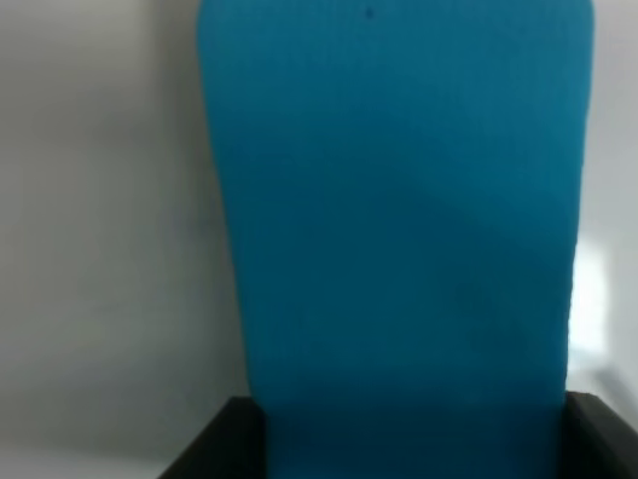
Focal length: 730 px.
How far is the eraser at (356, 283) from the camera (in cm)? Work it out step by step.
Real span ≈ 4.7 cm
Opposite edges: (237, 283), (570, 283)
Apparent span = 570 − 237 = 333 px
Distance from the camera = focal length × real span ÷ apparent span = 730 × 4.7 ÷ 333 = 10.3 cm
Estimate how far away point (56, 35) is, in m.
0.114
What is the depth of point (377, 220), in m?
0.100
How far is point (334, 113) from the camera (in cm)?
9.6
